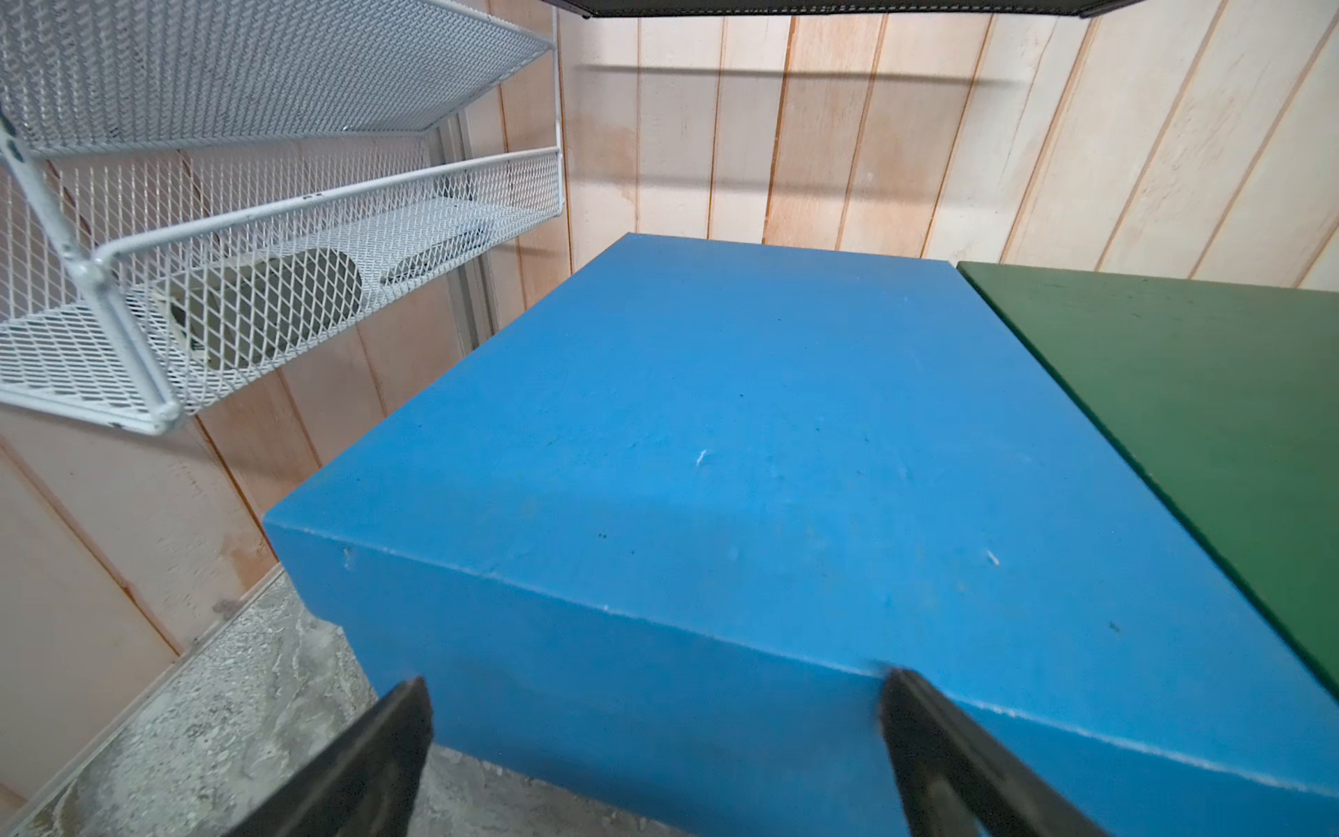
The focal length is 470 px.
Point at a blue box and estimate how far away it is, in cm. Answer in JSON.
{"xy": [755, 480], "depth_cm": 14.0}
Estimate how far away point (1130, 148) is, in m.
0.353
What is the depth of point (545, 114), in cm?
41.7
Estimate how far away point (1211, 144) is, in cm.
34.5
